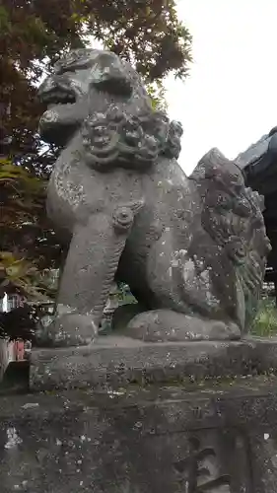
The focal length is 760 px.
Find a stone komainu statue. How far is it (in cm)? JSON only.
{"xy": [143, 212], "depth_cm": 210.8}
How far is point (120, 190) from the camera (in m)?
2.099
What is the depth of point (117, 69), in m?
2.148
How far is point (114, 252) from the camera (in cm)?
203.3
